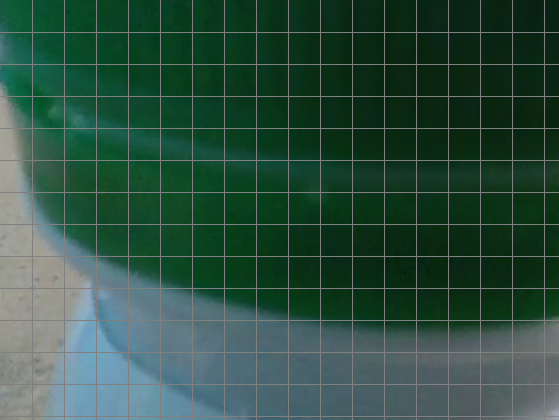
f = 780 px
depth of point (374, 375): 4cm
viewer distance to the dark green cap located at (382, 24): 4cm
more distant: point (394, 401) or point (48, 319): point (48, 319)
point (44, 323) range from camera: 35cm
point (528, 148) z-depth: 4cm
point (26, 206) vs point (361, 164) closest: point (361, 164)
